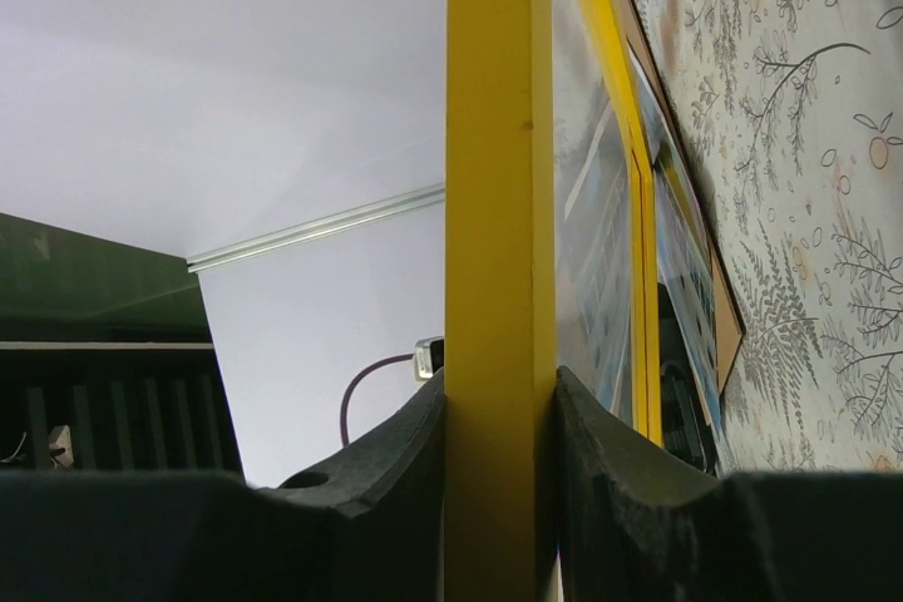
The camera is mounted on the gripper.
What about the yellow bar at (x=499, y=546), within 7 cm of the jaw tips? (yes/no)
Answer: yes
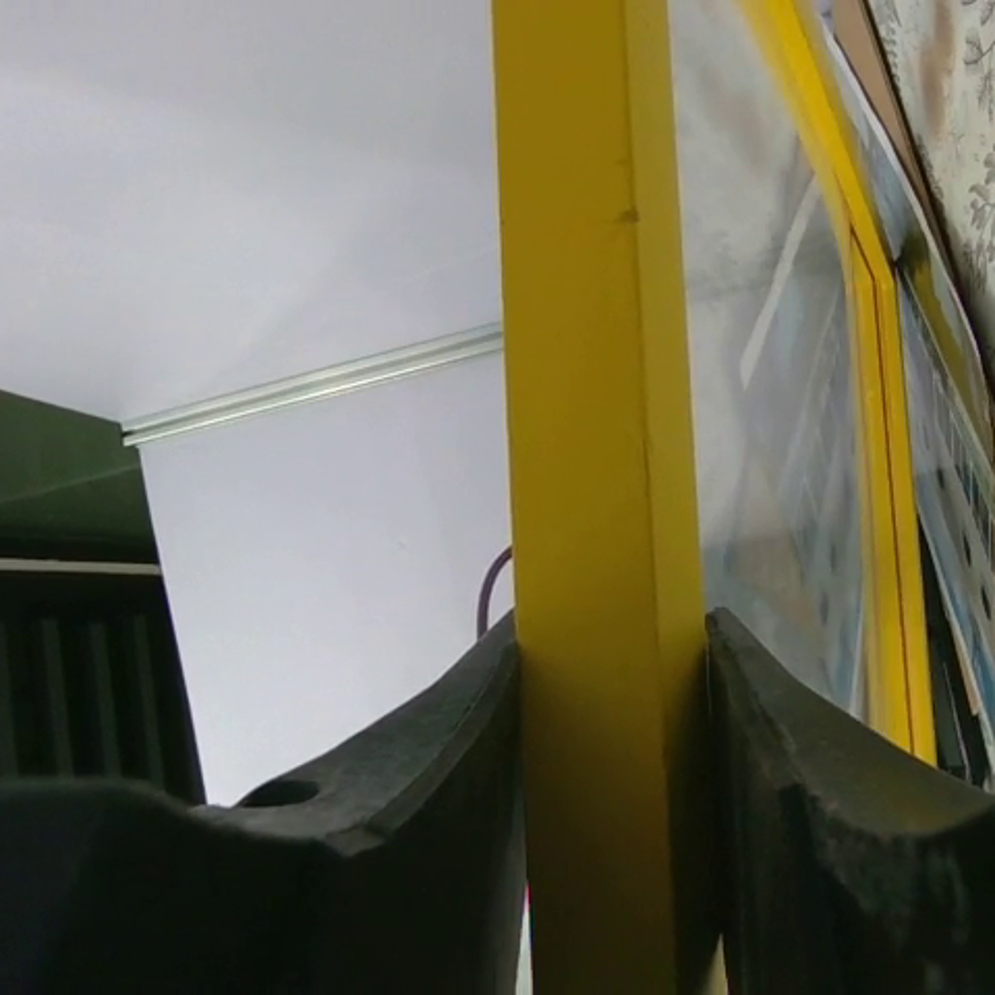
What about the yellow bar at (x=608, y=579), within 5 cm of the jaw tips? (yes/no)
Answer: yes
